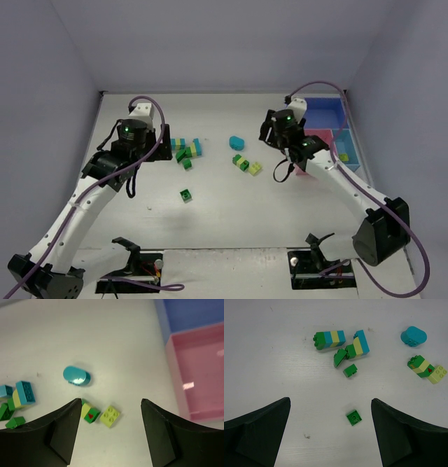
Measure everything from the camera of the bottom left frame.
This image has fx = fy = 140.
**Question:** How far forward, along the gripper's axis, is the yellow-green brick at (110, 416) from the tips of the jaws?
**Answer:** 67 millimetres

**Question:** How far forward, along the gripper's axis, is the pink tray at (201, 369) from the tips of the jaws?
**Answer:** 142 millimetres

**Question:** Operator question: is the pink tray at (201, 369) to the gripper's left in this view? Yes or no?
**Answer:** no

